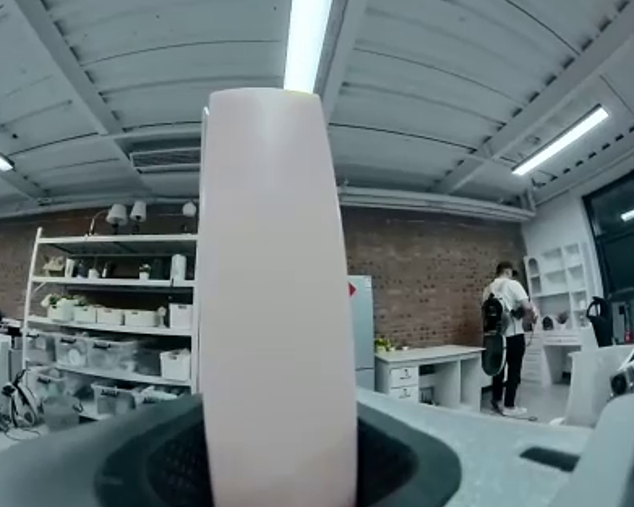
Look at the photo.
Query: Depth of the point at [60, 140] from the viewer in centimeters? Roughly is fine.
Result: 169 cm
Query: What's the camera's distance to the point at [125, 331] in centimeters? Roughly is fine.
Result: 169 cm
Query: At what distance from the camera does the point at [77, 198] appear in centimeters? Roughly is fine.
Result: 247 cm
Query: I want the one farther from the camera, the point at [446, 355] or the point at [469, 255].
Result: the point at [469, 255]
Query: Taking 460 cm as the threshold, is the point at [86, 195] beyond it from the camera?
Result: no
